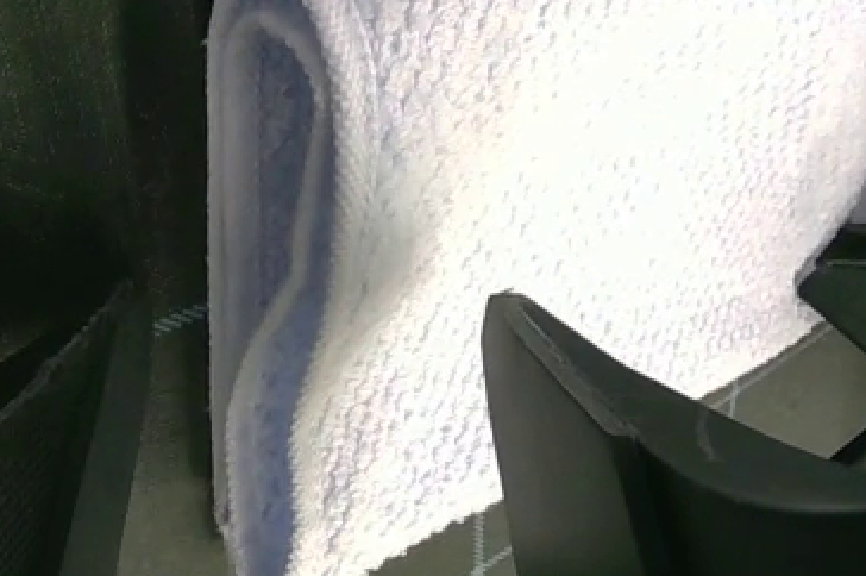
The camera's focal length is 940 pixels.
Q1. Find: distance between gripper tips and the white towel at (612, 105). I need it in cm. Digits only.
A1. 6.9

